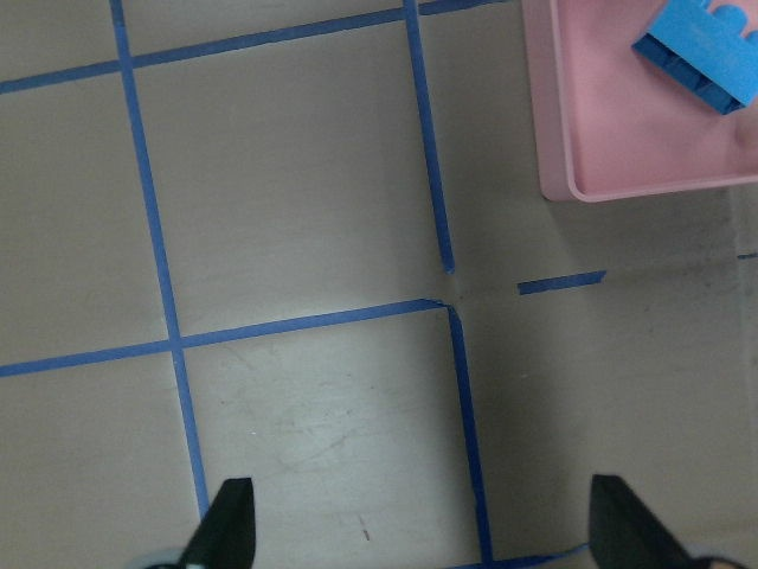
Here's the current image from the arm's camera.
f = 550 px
the blue block @ [695, 44] L/R of the gripper: right
Cam-frame end effector up/down to face the blue block @ [695, 44]: up
forward reach from the jaw tips to the blue block @ [695, 44] (m): 0.273
